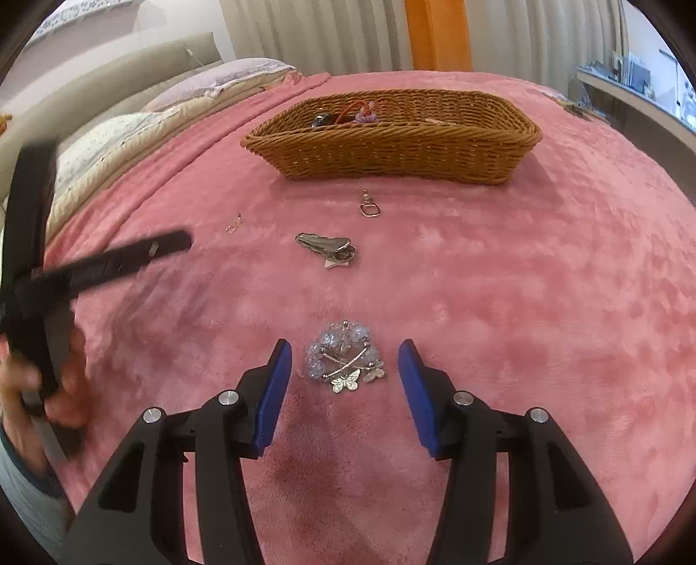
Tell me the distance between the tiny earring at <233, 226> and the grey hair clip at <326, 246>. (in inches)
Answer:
~4.4 inches.
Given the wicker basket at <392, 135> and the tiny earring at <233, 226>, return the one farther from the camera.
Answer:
The tiny earring.
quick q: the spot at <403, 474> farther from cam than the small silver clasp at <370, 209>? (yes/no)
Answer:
No.
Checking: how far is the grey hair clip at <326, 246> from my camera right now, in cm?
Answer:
~17.6 centimeters.
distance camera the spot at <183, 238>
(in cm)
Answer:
~16.7 centimeters.
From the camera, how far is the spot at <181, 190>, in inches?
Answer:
~13.6 inches.
